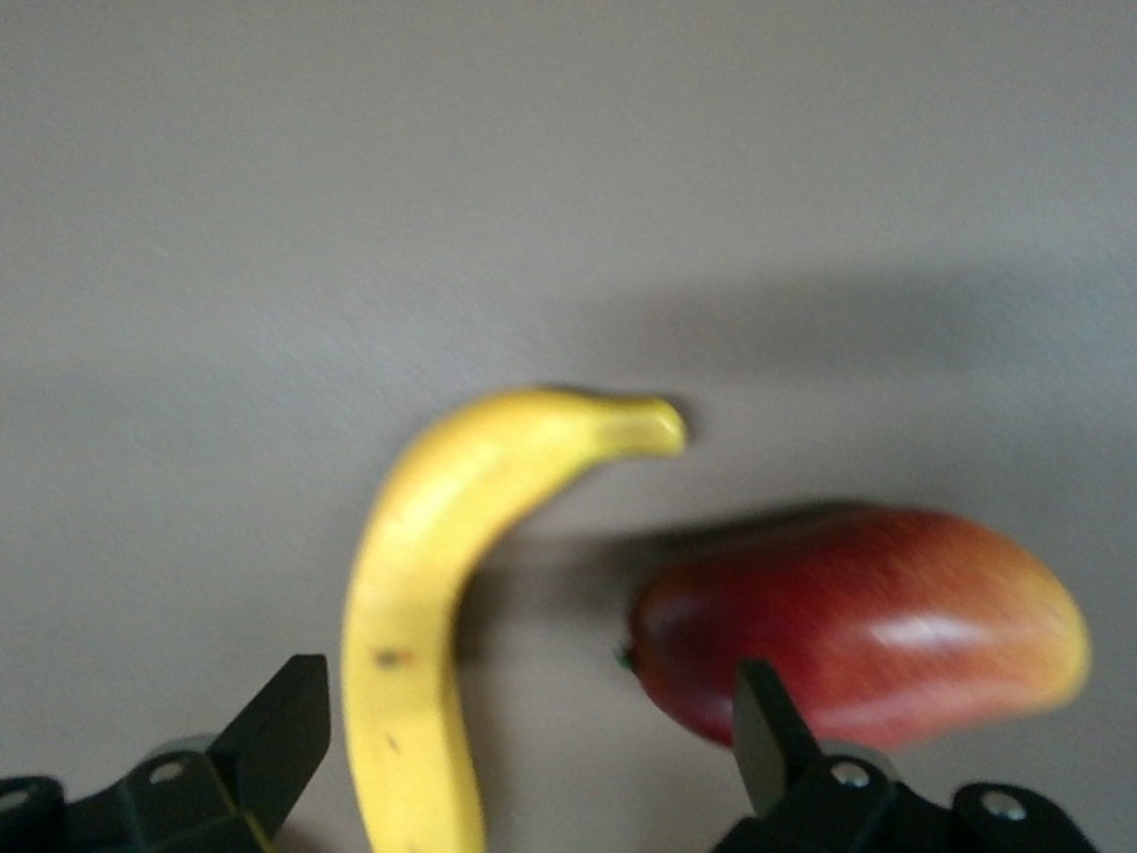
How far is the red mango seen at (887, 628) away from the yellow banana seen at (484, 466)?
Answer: about 0.11 m
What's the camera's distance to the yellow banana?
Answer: about 0.20 m
